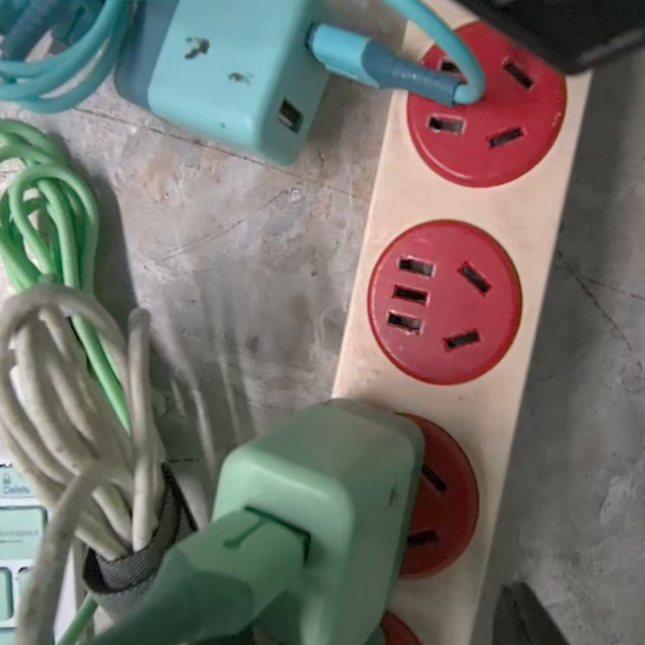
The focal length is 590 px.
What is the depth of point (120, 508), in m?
0.144
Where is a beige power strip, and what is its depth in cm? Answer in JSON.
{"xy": [519, 210], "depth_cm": 14.2}
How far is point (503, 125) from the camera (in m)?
0.141
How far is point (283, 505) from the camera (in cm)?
9.6
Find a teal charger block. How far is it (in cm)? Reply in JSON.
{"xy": [217, 64], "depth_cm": 14.2}
